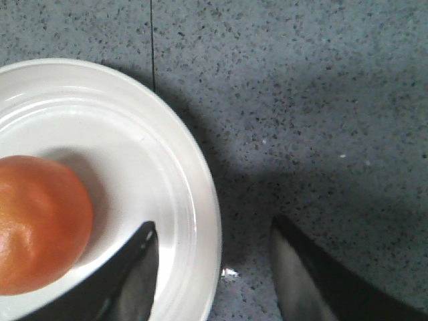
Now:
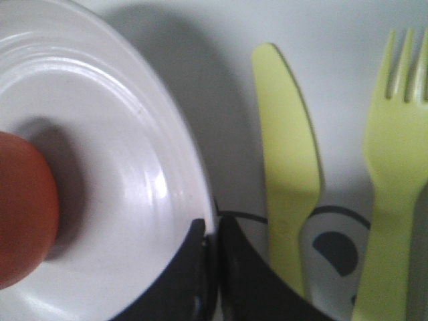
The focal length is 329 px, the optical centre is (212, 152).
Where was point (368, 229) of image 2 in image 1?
out of view
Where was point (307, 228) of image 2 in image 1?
out of view
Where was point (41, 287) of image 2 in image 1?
out of view
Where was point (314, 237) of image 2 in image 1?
out of view
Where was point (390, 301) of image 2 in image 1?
out of view
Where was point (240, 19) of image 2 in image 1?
out of view
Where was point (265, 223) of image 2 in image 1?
out of view
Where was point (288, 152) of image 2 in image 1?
out of view
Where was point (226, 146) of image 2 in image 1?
out of view
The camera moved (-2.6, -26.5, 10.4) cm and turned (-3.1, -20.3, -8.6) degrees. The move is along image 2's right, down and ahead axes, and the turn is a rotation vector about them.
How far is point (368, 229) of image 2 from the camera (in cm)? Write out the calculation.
Same point in image 1: out of view, so can't triangulate
Estimated depth ≈ 12.0 cm
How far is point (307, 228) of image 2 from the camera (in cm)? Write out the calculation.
Same point in image 1: out of view, so can't triangulate
Estimated depth ≈ 13.1 cm
